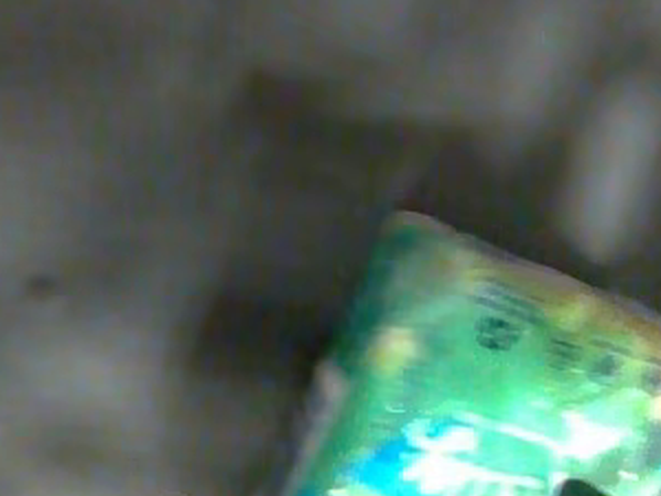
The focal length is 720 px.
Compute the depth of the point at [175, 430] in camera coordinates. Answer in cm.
12.7

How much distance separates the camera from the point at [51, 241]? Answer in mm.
114

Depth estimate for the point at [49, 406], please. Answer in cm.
12.2

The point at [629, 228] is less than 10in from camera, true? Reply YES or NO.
YES

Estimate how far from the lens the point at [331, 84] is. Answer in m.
0.116

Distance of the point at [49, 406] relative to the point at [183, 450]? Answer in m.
0.025

